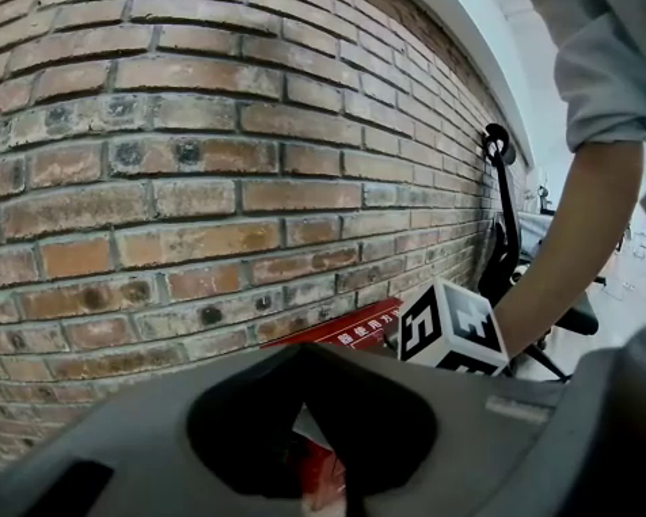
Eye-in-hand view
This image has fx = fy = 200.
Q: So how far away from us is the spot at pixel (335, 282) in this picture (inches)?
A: That's 16.7 inches.
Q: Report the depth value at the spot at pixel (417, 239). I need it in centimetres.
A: That's 56.9 centimetres.
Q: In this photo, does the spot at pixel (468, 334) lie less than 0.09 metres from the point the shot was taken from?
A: no
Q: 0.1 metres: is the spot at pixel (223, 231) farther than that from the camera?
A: yes
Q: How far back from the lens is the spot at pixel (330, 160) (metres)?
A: 0.339 metres, roughly.
